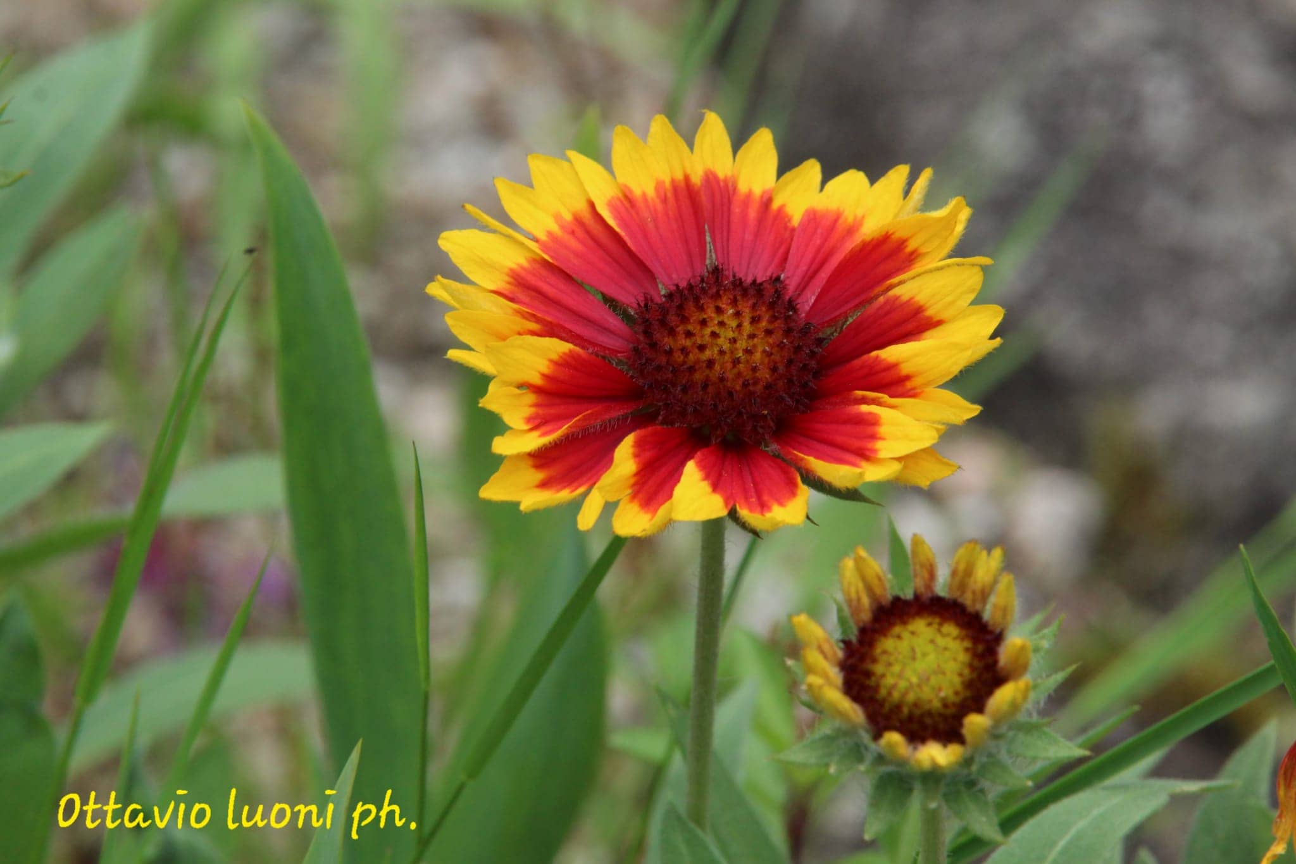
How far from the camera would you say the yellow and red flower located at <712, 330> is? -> 25.7 centimeters
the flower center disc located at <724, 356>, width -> 2.5 centimeters
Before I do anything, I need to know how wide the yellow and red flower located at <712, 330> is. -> 7.5 centimeters
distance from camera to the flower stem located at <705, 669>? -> 24.3 centimeters
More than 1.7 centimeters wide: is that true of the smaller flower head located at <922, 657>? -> Yes
